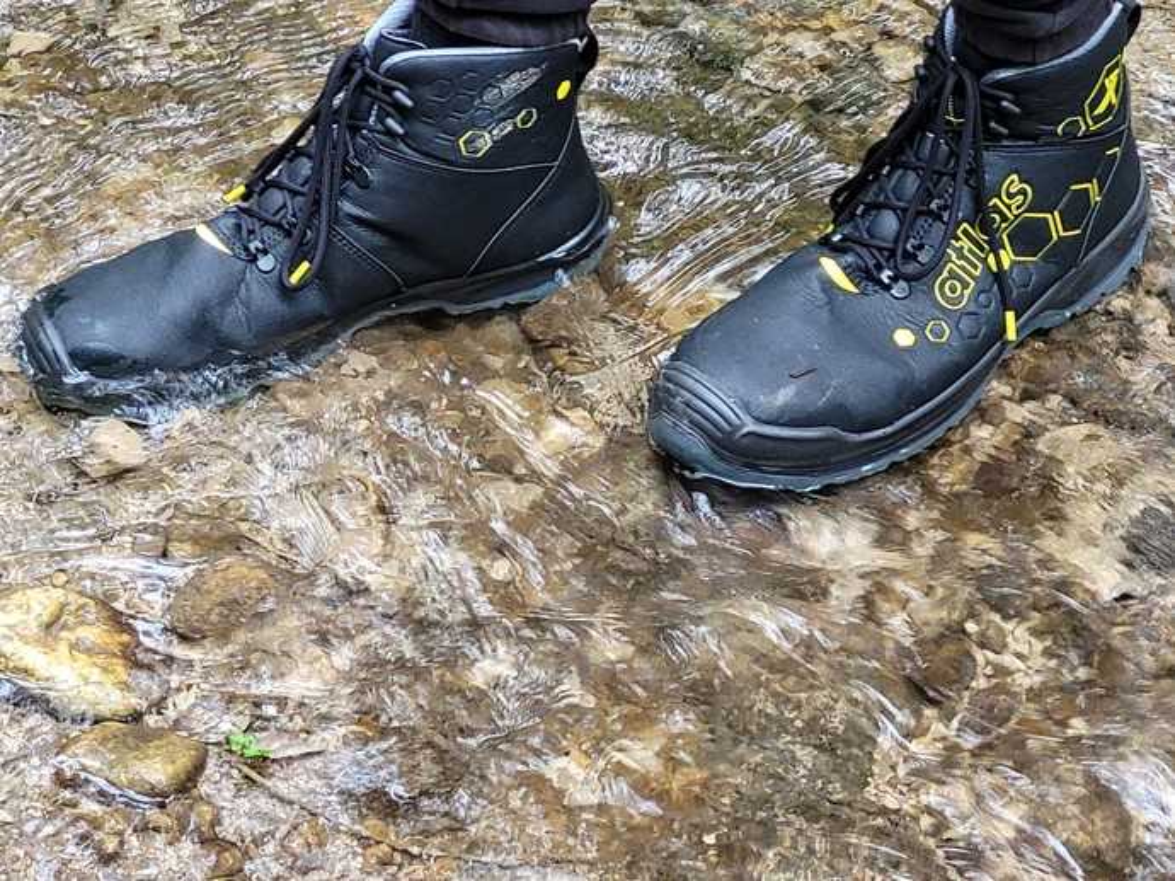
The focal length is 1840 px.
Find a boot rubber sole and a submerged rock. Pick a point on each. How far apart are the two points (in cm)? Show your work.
Boot rubber sole: at (309, 348), depth ≈ 96.0 cm
Submerged rock: at (137, 759), depth ≈ 76.5 cm
Gap in the image plane ≈ 18.5 cm
Depth gap = 96.0 - 76.5 = 19.5 cm
Total distance = sqrt(gap in the image plane^2 + depth gap^2) = sqrt(18.5^2 + 19.5^2) = 26.9 cm
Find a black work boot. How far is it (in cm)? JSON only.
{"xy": [344, 230], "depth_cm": 94.2}
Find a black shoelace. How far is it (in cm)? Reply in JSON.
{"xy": [937, 179], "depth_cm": 93.7}
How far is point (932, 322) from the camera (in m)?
0.93
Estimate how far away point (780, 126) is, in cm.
115.0
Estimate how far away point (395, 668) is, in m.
0.82
